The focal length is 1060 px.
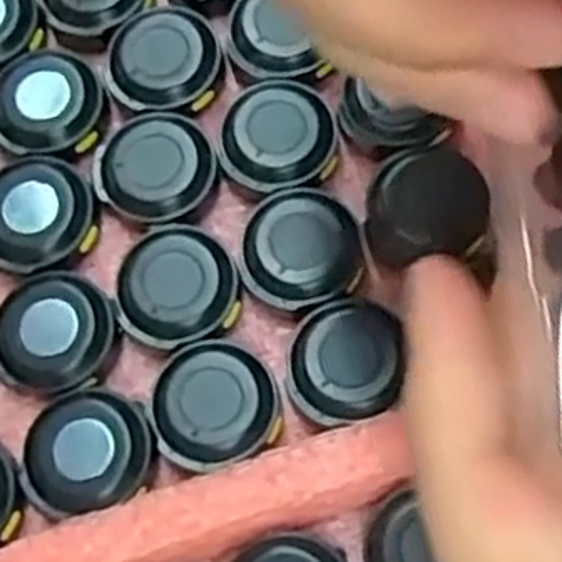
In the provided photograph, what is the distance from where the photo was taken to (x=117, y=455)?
0.242 meters

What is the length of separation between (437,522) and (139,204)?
13.7cm

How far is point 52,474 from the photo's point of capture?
0.242 meters

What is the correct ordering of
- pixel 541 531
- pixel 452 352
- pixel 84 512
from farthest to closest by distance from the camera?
1. pixel 84 512
2. pixel 452 352
3. pixel 541 531

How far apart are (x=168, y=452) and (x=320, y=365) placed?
40mm

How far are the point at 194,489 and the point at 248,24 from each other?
120mm

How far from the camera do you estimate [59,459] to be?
241 mm

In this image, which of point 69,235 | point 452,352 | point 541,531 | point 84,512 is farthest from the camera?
point 69,235

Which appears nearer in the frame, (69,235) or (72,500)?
(72,500)

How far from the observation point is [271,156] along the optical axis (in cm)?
26.2

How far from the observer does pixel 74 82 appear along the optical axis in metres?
0.273

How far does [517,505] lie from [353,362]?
3.91 inches

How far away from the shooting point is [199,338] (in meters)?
0.252

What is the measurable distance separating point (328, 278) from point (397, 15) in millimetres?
114

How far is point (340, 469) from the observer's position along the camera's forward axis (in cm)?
23.6

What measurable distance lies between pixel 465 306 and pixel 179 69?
127 mm

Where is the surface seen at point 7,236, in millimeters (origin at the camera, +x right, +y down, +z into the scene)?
(-67, -11, 261)

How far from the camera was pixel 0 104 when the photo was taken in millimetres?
272

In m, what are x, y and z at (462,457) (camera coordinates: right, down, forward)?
(0.026, 0.025, 0.152)

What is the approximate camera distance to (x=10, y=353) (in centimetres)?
25.2

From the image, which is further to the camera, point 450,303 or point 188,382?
point 188,382

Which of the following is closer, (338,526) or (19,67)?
(338,526)

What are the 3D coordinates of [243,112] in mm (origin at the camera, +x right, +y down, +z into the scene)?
(-9, -42, 266)
